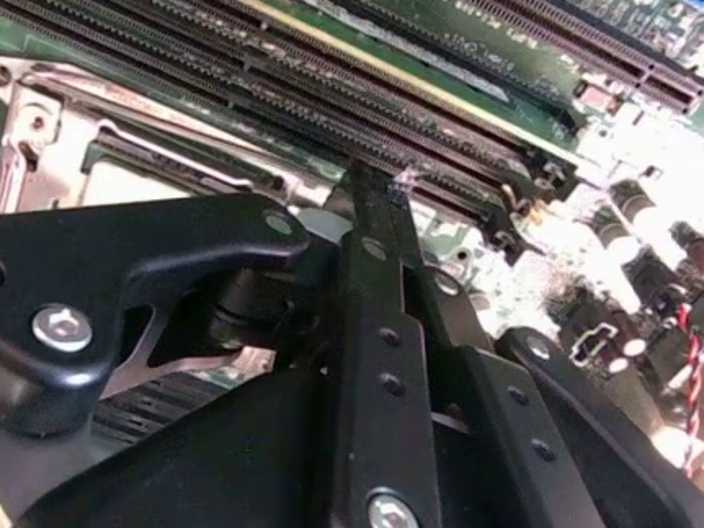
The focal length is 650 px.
Of point (25,224) and point (415,56), nearest the camera position is point (25,224).
Out of point (84,489) and point (433,200), closest to the camera is point (84,489).
A string stretched from point (25,224) to point (701,465) would measure 18.3 cm.
The estimated distance from point (415,56) to point (433,200) is 4.5 cm.
The estimated distance from point (623,419) to point (84,489) is 8.8 cm.
The range from the camera to point (701,465) is 18.4 cm.
